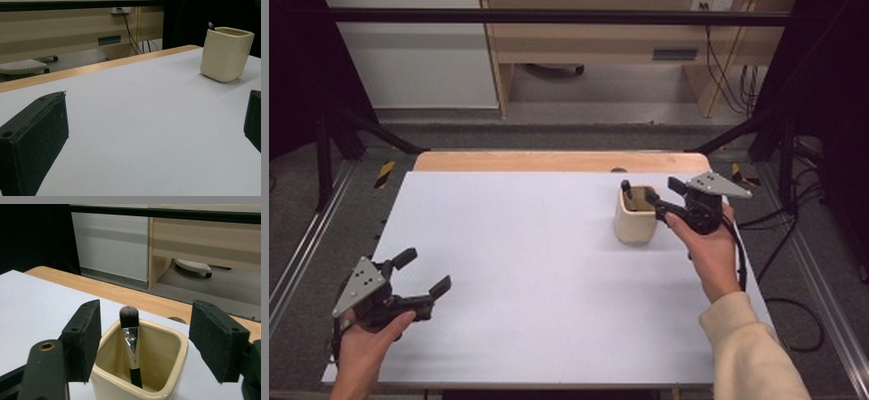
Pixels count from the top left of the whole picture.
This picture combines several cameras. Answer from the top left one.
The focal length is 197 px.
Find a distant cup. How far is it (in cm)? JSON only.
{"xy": [227, 54], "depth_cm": 41.0}
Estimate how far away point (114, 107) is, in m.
0.34
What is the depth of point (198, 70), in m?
0.51
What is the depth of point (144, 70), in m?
0.49
